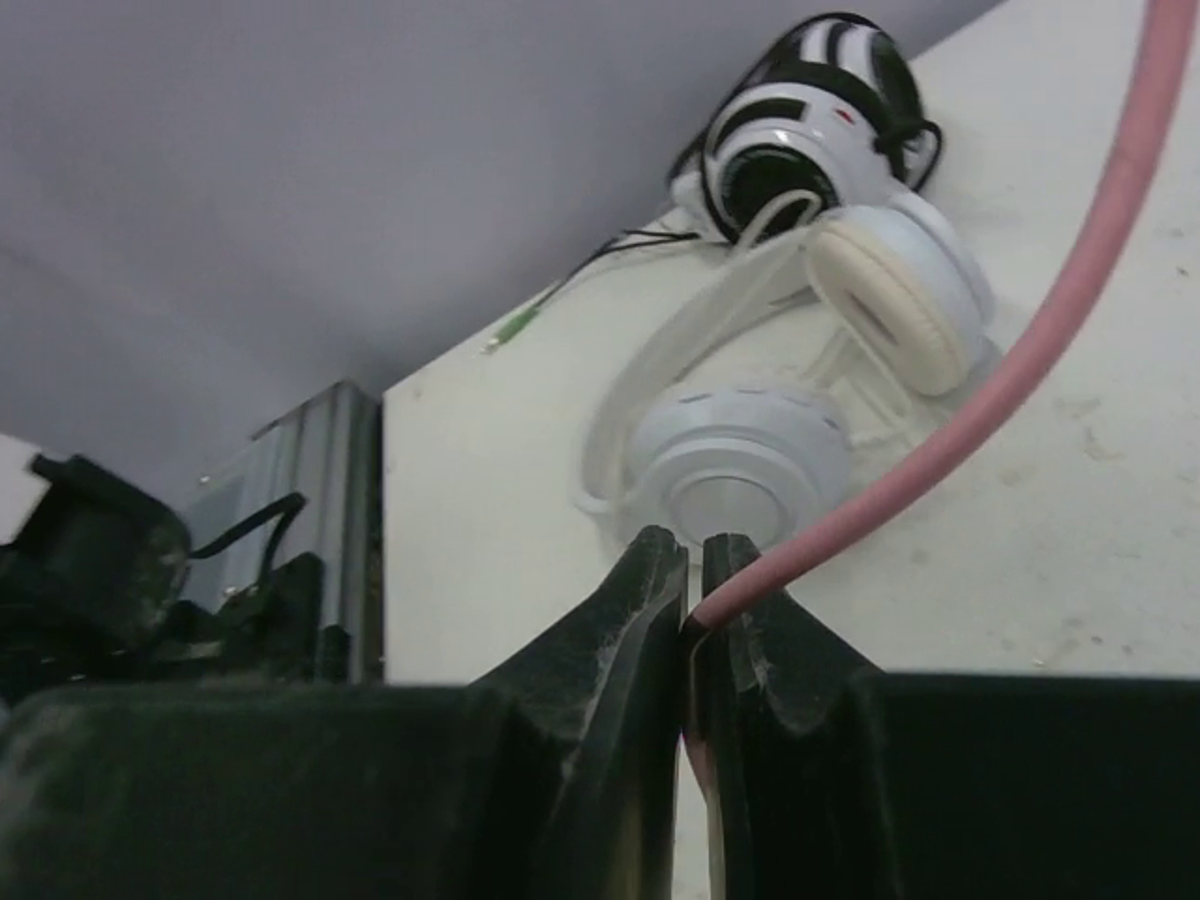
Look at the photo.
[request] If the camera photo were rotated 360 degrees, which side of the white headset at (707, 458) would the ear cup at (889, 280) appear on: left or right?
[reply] right
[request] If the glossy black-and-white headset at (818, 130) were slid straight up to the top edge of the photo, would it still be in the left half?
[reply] no
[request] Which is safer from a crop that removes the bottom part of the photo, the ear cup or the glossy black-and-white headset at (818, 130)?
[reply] the glossy black-and-white headset
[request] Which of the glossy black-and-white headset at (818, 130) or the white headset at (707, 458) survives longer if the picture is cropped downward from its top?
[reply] the white headset
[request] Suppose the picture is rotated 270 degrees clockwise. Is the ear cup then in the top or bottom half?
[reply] top
